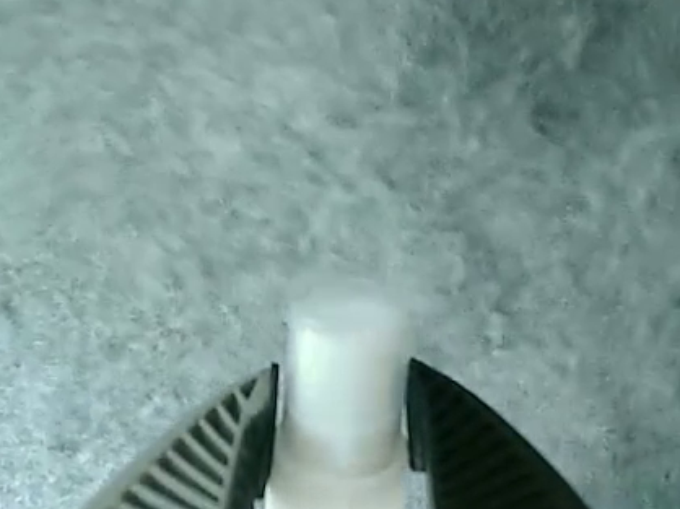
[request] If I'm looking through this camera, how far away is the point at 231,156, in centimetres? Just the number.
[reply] 22.2
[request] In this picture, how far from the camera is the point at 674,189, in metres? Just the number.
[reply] 0.202
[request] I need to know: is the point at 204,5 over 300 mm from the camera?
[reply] no
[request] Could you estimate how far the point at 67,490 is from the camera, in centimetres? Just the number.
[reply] 24.8
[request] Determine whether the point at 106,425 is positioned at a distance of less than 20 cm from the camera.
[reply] no
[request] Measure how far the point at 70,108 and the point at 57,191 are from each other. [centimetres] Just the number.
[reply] 2.5
